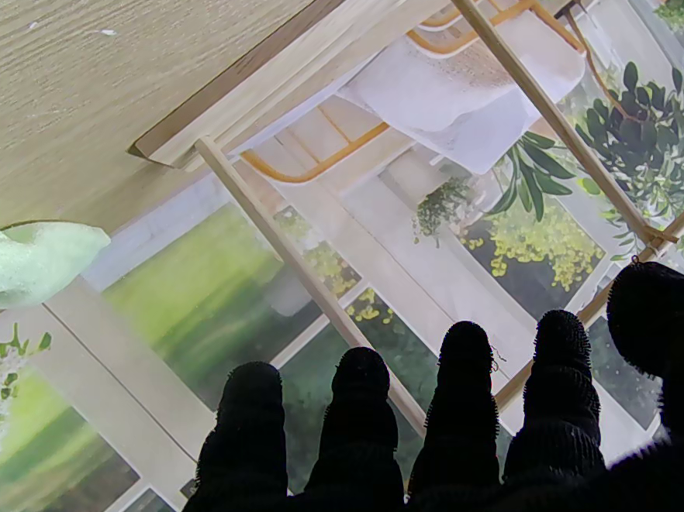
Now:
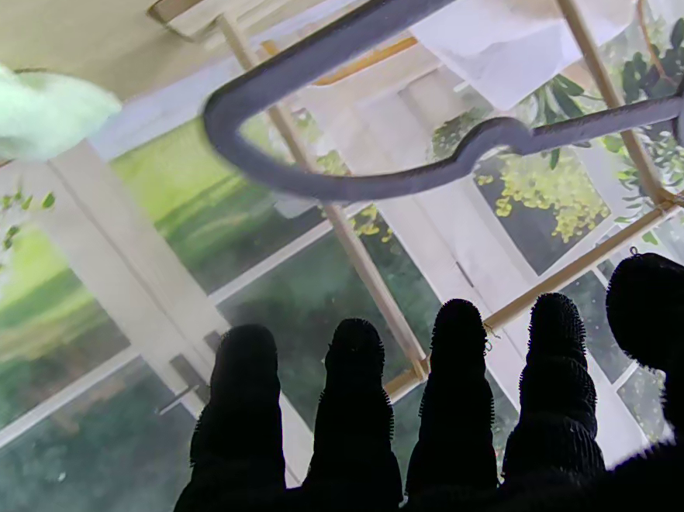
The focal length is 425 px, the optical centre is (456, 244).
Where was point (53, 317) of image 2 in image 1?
[57, 462]
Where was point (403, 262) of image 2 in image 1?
[408, 340]
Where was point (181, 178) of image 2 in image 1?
[175, 296]
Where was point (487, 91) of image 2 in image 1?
[462, 159]
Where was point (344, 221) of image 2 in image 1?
[341, 314]
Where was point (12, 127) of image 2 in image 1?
[3, 281]
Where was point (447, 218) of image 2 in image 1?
[444, 288]
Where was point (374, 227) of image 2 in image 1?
[373, 310]
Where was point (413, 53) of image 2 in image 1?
[386, 137]
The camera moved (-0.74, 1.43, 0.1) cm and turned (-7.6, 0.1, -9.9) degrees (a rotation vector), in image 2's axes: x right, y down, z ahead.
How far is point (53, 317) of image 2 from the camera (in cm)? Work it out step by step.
Same point in image 1: (57, 462)
Lens distortion: too large to triangulate
Depth by eye ≈ 42.4 cm
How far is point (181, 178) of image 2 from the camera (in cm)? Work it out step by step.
Same point in image 1: (175, 296)
Lens distortion: small
With the camera's turn undone = (175, 296) rotated by (7.6, -0.1, 9.9) degrees = (174, 191)
Disparity in y = 191 − 178 = 13 px
Pixels from centre = 191 − 244 = -53 px
Depth = (focal length × move down − pixels from centre × move ahead) ÷ disparity = (425 × 1.43 − (-53) × 0.1) ÷ 13 = (607.75 − (-5.3)) ÷ 13 = 613.05 ÷ 13 = 47.2 cm
